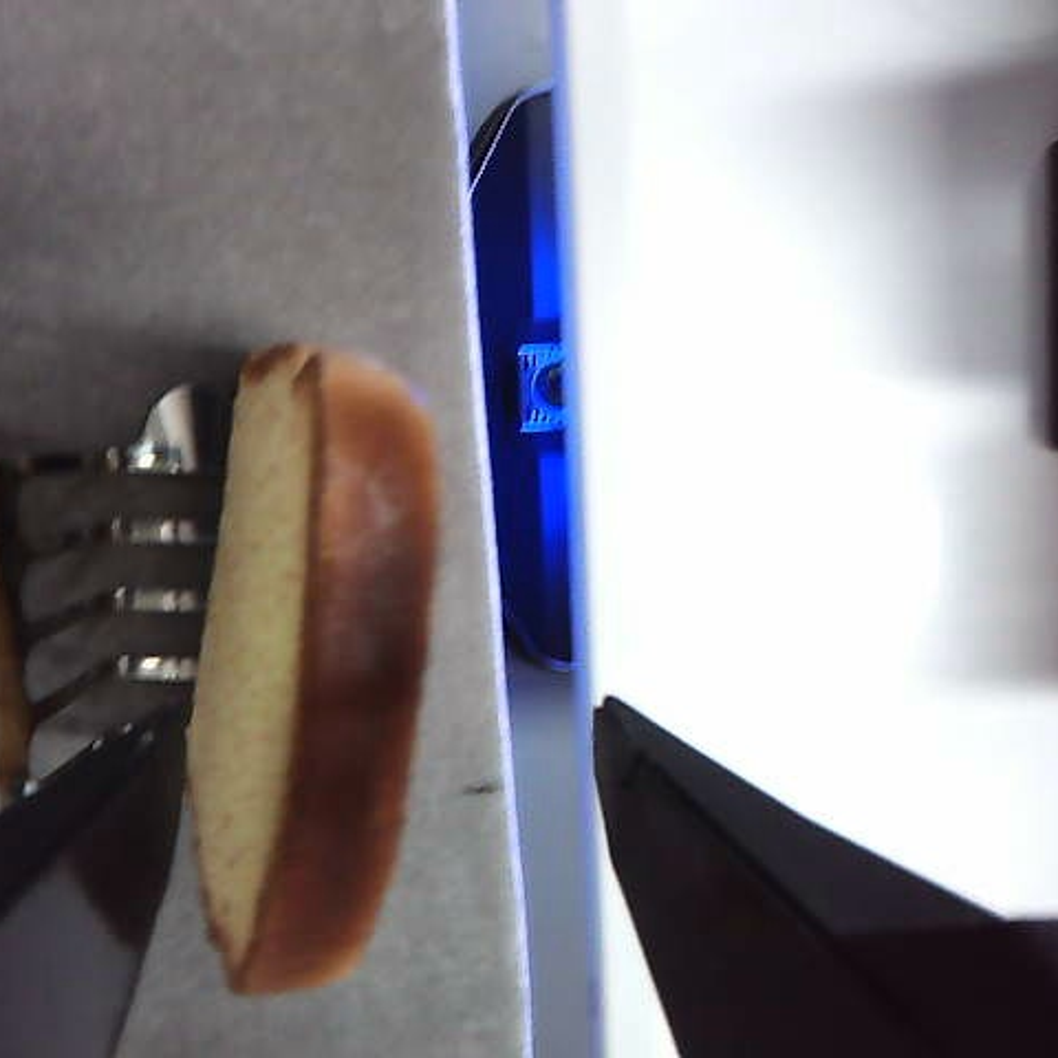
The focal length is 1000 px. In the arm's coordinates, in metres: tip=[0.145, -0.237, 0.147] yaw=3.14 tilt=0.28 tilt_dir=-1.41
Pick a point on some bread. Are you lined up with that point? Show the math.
Bread: at (320, 664)
Where the gripper would land: (393, 713)
Offset right in the picture ≈ -0.010 m
Offset up in the picture ≈ 0.007 m
Picture right, in the arm's axes = (cos(yaw), sin(yaw)) = (cos(3.14), sin(3.14)) = (-1.000, 0.002)
Picture up, in the arm's axes = (-sin(yaw), cos(yaw)) = (-0.002, -1.000)
Move = offset right * picture right + offset up * picture up = -0.010 * (-1.000, 0.002) + 0.007 * (-0.002, -1.000) = (0.010, -0.007) m
Target = tip + move = (0.145, -0.237) + (0.010, -0.007) = (0.155, -0.244) m
Length of the move = sqrt(0.010^2 + (-0.007)^2) = 0.012 m
Lined up (within 0.02 m)? 0.012 < 0.02, so yes
